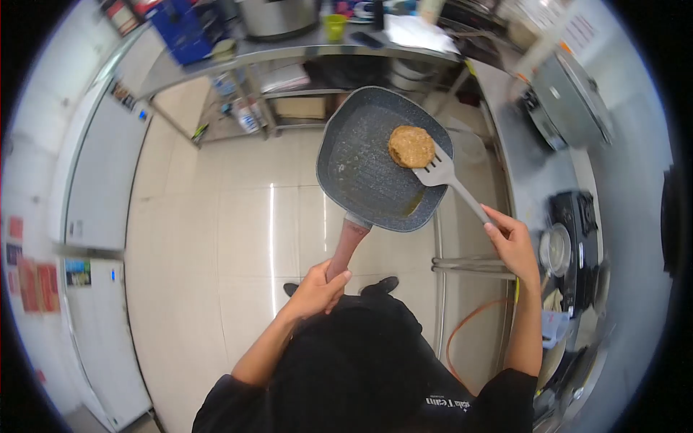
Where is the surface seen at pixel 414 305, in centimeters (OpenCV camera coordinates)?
(54.0, 61.4, 145.9)

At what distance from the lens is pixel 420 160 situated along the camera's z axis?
0.37 meters

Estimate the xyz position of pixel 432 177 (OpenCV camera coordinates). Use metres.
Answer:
(0.170, -0.078, 0.376)

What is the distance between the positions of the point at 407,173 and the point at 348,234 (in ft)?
0.56

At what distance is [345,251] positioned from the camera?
1.249 ft

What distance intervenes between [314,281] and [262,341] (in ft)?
0.47

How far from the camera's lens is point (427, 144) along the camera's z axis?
36.6cm

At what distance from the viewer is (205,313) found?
1.31 m

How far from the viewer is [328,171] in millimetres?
388

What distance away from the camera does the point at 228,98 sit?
155.1cm

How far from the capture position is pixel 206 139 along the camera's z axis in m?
1.56

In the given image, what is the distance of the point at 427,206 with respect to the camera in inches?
15.98

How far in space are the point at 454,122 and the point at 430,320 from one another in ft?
5.53

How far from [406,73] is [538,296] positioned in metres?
1.18

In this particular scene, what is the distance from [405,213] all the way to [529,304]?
29.6 centimetres

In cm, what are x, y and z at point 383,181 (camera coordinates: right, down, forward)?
(8.3, -7.3, 41.2)

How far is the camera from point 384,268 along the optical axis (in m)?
1.47
